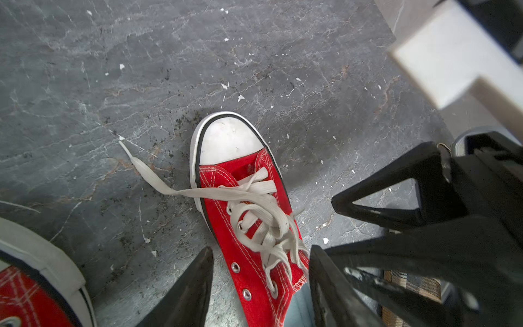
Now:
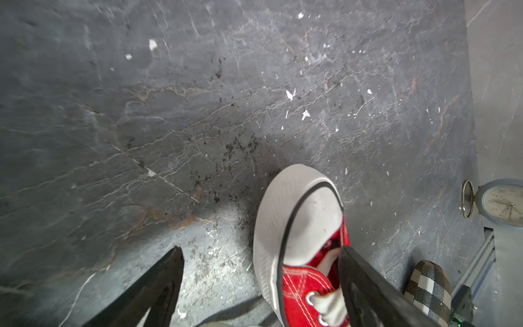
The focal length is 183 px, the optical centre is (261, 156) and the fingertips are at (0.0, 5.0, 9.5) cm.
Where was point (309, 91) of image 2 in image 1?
[241, 82]
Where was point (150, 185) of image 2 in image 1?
[120, 146]
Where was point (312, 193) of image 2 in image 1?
[220, 119]
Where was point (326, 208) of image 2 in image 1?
[238, 132]
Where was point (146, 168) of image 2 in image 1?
[117, 135]
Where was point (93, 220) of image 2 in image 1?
[81, 166]
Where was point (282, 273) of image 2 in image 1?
[199, 173]
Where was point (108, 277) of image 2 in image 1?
[90, 205]
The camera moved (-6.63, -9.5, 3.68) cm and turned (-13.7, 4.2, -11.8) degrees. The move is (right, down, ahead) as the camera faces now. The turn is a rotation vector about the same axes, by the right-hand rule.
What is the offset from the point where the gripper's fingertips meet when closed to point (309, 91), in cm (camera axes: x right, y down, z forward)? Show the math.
In image 1: (241, 82)
Lens distortion: small
With the camera's turn undone = (241, 82) rotated by (13.7, -4.2, 11.8) degrees = (246, 19)
Parallax in y = 19 - 91 = -72 px
Pixels from centre = 19 - 156 = -137 px
Depth = (focal length * move down - pixels from centre * move ahead) / parallax = (183 * (-9.5) - (-137) * 3.68) / (-72) = (-1738.5 - (-504.16)) / (-72) = -1234.34 / (-72) = 17.1 cm
Right of the camera ≈ 4.6 cm
Down from the camera ≈ -5.7 cm
From the fingertips = (right, down, depth) - fingertips = (4.6, -5.7, 17.1) - (0.0, 5.0, 9.5) = (4.6, -10.7, 7.6) cm
Between the fingers? no
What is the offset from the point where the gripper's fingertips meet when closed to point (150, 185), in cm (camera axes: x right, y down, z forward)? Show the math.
In image 1: (120, 146)
Lens distortion: small
With the camera's turn undone = (120, 146) rotated by (13.7, -4.2, 11.8) degrees = (97, 64)
Parallax in y = 64 - 185 = -121 px
Pixels from centre = 64 - 156 = -92 px
Depth = (focal length * move down - pixels from centre * move ahead) / parallax = (183 * (-9.5) - (-92) * 3.68) / (-121) = (-1738.5 - (-338.56)) / (-121) = -1399.94 / (-121) = 11.6 cm
Right of the camera = (x - centre x) * depth / focal length = (150 - 261) * 11.6 / 183 = -7.0 cm
Down from the camera = (y - centre y) * depth / focal length = (185 - 156) * 11.6 / 183 = 1.8 cm
From the fingertips = (right, down, depth) - fingertips = (-7.0, 1.8, 11.6) - (0.0, 5.0, 9.5) = (-7.0, -3.2, 2.1) cm
Between the fingers? no
